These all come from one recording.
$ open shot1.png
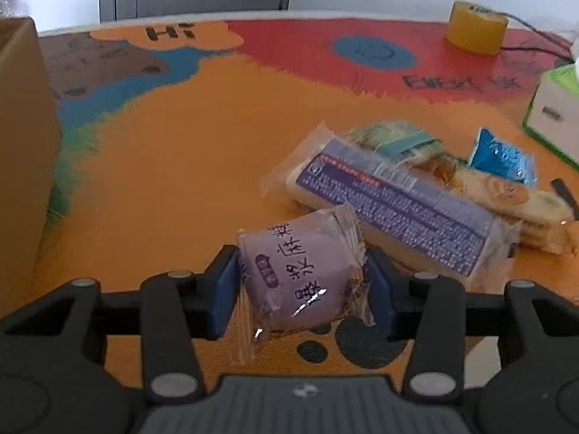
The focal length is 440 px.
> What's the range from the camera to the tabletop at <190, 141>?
About 29 cm from the camera.
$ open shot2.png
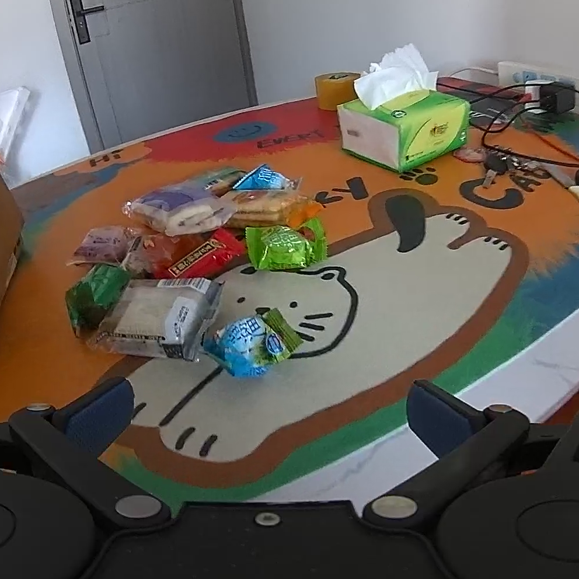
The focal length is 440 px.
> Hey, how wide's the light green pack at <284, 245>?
3 cm wide.
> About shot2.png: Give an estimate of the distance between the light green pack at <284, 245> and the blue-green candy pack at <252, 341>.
Approximately 10 cm.
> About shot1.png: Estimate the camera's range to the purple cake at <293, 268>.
I'd estimate 13 cm.
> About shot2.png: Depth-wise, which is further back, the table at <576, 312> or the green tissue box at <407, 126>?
It's the green tissue box.
